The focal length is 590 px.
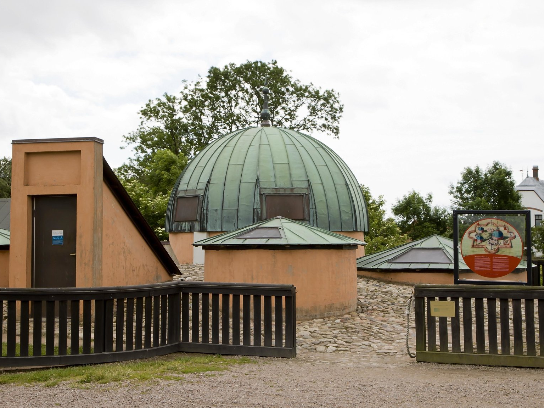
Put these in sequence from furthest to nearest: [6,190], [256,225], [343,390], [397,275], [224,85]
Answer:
[6,190] > [224,85] > [397,275] > [256,225] > [343,390]

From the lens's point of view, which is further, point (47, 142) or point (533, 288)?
point (47, 142)

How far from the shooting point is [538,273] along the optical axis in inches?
695

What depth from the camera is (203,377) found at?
6052mm

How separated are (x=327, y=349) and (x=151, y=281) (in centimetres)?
501

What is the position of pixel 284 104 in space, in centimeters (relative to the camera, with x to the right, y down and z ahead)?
(79, -627, 3702)

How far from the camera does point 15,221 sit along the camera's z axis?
10079 millimetres

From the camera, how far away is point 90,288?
22.9 ft

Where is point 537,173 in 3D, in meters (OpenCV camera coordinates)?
(26.31, -3.07, 59.59)

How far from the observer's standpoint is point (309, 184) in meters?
18.7

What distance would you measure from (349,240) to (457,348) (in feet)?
18.1

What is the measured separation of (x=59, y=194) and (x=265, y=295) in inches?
181

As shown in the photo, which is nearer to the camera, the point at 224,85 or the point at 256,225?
the point at 256,225

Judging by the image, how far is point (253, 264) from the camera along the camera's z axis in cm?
1178

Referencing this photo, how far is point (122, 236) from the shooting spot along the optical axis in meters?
11.2

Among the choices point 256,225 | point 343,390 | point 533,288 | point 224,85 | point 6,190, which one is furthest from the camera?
point 6,190

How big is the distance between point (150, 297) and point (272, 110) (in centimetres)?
3018

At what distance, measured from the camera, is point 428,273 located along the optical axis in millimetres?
16687

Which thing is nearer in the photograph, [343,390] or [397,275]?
[343,390]

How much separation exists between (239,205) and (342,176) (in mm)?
3783

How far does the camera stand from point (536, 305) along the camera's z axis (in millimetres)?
15327

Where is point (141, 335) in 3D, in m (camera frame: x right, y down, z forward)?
(-1.62, 1.63, 7.24)

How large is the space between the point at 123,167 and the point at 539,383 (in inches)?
1419
